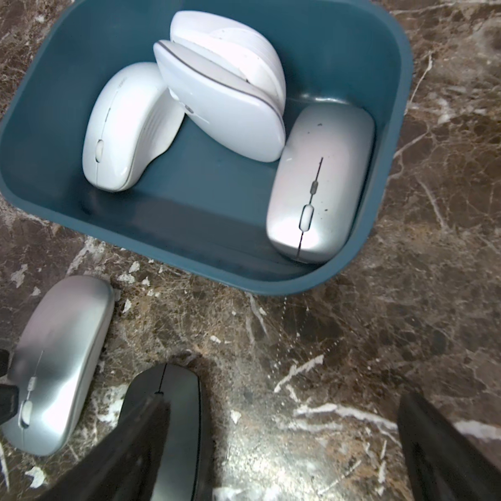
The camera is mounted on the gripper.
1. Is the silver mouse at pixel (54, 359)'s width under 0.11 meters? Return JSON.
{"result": true}
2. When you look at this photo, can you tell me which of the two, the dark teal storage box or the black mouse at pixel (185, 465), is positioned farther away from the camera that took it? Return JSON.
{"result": "dark teal storage box"}
